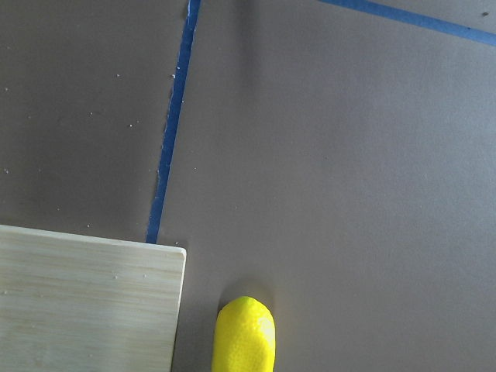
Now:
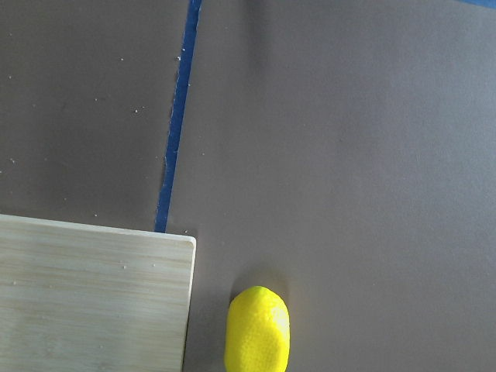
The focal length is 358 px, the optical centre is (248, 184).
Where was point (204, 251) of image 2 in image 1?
[194, 262]
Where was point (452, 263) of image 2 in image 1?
[429, 275]
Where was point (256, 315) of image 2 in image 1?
[243, 324]
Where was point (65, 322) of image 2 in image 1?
[55, 331]
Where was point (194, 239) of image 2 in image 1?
[184, 250]
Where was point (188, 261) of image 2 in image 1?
[178, 272]
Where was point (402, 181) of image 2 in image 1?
[383, 197]
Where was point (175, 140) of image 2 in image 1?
[168, 154]
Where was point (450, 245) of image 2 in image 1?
[427, 258]
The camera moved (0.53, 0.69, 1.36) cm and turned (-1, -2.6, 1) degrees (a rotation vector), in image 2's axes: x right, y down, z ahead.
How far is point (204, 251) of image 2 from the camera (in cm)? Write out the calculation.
In image 1: (194, 262)
Lens distortion: small
Without the rotation = (194, 262) rotated by (1, 2.6, -1) degrees = (212, 256)
Parallax in x = 212 - 204 = 8 px, too small to triangulate
Depth ≈ 31.8 cm
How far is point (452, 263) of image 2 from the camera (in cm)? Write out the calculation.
In image 1: (429, 275)
Lens distortion: small
Without the rotation = (429, 275) rotated by (1, 2.6, -1) degrees = (451, 267)
Parallax in y = 267 - 263 = 4 px, too small to triangulate
Depth ≈ 33.1 cm
